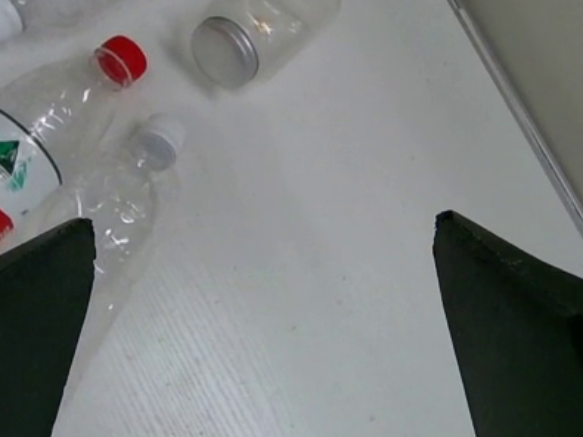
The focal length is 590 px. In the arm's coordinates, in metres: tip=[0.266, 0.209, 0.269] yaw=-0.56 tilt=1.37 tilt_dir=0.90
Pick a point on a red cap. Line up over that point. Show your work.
Red cap: pixel (123, 59)
Going straight down, the gripper lands at: (81, 352)
Error right in the picture ≈ -0.009 m (measured in the arm's xy plane; from this camera angle, the point appears right of the landing spot)
Error up in the picture ≈ 0.176 m
Picture right, in the arm's axes = (cos(yaw), sin(yaw)) = (cos(-0.56), sin(-0.56)) = (0.847, -0.531)
Picture up, in the arm's axes = (-sin(yaw), cos(yaw)) = (0.531, 0.847)
Move = error right × picture right + error up × picture up = -0.009 × (0.847, -0.531) + 0.176 × (0.531, 0.847) = (0.086, 0.154) m
Target = tip + move = (0.266, 0.209) + (0.086, 0.154) = (0.352, 0.363) m
Distance to move = √(0.086² + 0.154²) = 0.176 m
Lined up before moving (within 0.02 m)? 0.176 ≥ 0.02, so no
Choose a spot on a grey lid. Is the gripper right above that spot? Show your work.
Grey lid: pixel (225, 53)
Going straight down, the gripper lands at: (81, 352)
Error right in the picture ≈ 0.062 m
Error up in the picture ≈ 0.203 m
Picture right, in the arm's axes = (cos(yaw), sin(yaw)) = (cos(-0.56), sin(-0.56)) = (0.847, -0.531)
Picture up, in the arm's axes = (-sin(yaw), cos(yaw)) = (0.531, 0.847)
Move = error right × picture right + error up × picture up = 0.062 × (0.847, -0.531) + 0.203 × (0.531, 0.847) = (0.160, 0.139) m
Target = tip + move = (0.266, 0.209) + (0.160, 0.139) = (0.426, 0.348) m
Distance to move = √(0.160² + 0.139²) = 0.212 m
Lined up (within 0.02 m)? 0.212 ≥ 0.02, so no
